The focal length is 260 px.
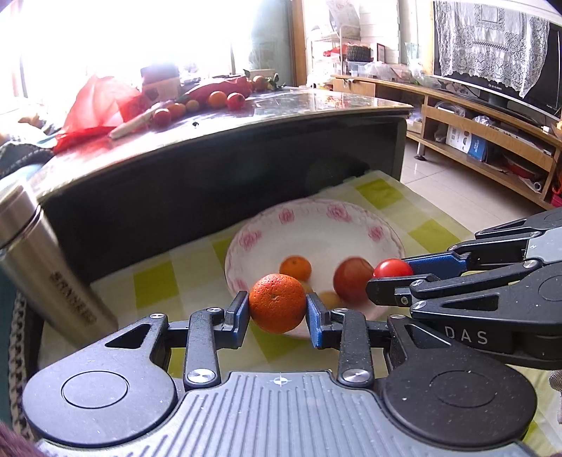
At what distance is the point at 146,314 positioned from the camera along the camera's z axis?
9.86 inches

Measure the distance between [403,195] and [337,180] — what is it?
0.350ft

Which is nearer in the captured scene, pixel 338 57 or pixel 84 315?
pixel 84 315

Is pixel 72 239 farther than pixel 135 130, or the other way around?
pixel 135 130

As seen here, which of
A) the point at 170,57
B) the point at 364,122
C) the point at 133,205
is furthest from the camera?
the point at 170,57

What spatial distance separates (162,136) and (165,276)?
16.8cm

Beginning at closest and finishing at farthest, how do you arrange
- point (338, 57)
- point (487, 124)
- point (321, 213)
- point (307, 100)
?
point (321, 213) → point (307, 100) → point (487, 124) → point (338, 57)

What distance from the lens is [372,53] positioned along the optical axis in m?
1.437

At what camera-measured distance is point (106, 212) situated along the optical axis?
248 mm

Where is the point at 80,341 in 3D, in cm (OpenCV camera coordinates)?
(-19.8, 10.3, 18.9)

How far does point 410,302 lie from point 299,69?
114.29 inches

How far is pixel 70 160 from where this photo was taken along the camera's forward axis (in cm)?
29.6

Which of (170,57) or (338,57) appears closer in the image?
(170,57)

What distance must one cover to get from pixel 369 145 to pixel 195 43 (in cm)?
251.8

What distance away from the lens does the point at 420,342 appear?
7.6cm

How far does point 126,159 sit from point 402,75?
1562 millimetres

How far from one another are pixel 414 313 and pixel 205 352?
84 millimetres

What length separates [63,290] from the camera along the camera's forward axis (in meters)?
0.163

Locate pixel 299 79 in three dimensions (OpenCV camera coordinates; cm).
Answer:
(21.6, -170.4, 246.3)

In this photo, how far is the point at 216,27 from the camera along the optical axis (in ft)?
6.299

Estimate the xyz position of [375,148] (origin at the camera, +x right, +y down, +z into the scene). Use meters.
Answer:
(0.160, -0.148, 0.398)

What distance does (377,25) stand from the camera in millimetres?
1337

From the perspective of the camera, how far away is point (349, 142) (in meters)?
0.364
